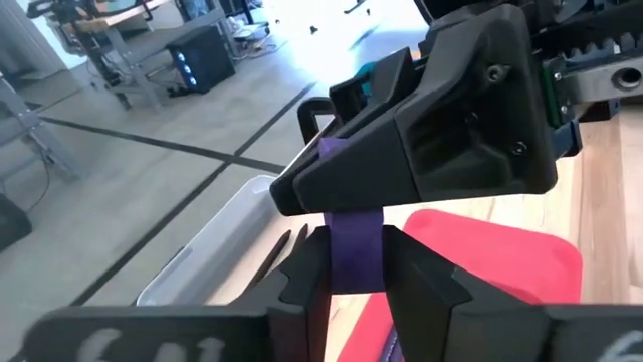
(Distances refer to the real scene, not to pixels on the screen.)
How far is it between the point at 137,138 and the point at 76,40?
119.2 centimetres

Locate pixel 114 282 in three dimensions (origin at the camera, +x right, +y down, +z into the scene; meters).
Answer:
(-1.021, 0.473, 1.562)

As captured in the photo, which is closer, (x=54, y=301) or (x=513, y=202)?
(x=513, y=202)

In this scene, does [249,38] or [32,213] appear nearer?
[32,213]

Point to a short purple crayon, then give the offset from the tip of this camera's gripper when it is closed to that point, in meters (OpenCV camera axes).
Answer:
(354, 241), offset (-0.001, -0.001, -0.005)

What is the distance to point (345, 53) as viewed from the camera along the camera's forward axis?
121.52 inches

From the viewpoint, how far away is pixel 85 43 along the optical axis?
116.52 inches

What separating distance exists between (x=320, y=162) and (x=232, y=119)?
264.9 cm

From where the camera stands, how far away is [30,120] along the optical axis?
234.2 centimetres

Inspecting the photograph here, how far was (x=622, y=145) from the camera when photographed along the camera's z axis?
1.261 ft

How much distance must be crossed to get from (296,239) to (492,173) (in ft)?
0.936

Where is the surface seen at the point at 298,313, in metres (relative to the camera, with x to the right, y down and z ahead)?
(-0.004, 0.021, 0.054)

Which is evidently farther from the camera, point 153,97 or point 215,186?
point 153,97

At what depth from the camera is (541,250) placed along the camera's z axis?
0.254 meters

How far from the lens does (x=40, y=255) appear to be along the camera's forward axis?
1844 millimetres

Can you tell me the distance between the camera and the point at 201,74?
3088 mm

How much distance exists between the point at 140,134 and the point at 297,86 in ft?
4.679

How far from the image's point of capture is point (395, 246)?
0.296 feet
